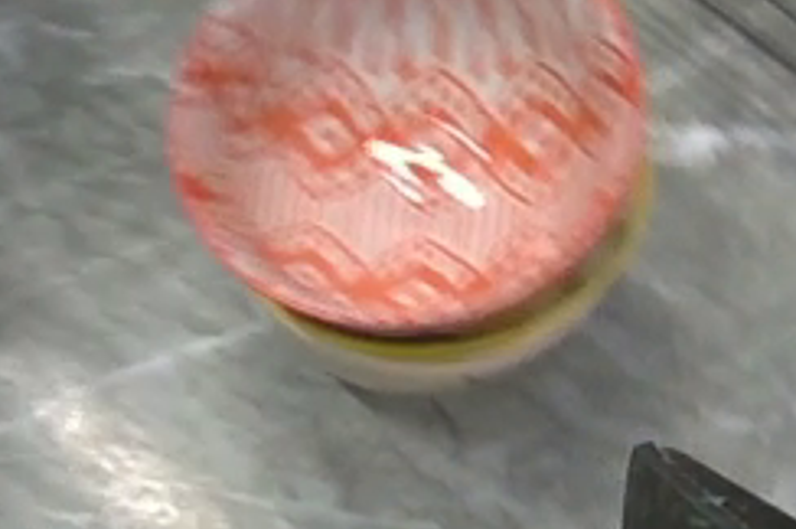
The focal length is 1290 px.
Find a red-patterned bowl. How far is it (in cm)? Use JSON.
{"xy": [409, 102], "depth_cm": 36.7}
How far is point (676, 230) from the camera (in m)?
0.435
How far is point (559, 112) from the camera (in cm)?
34.6
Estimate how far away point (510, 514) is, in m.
0.394
